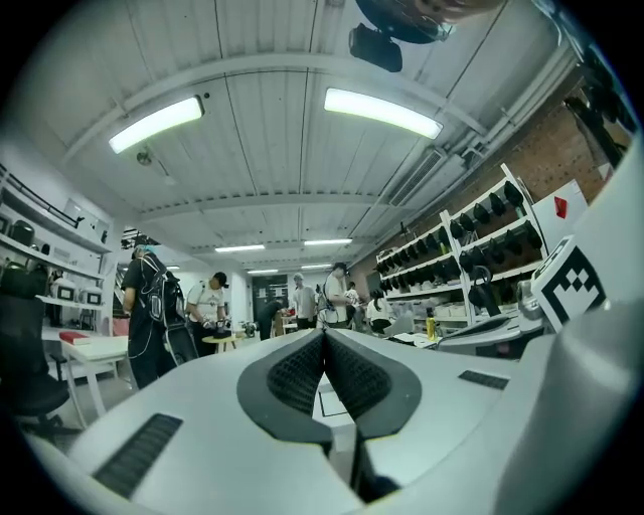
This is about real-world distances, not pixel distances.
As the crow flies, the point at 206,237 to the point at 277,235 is 2.0 metres.
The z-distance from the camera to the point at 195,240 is 3.6 metres.
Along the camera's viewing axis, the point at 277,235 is 4.2 metres out.
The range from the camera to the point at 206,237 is 3.6 metres.
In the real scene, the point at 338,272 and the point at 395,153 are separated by 2.0 metres, point to point.
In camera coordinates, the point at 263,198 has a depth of 2.5 metres.
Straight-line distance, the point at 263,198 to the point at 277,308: 3.0 metres.
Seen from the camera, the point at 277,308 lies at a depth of 4.1 metres.
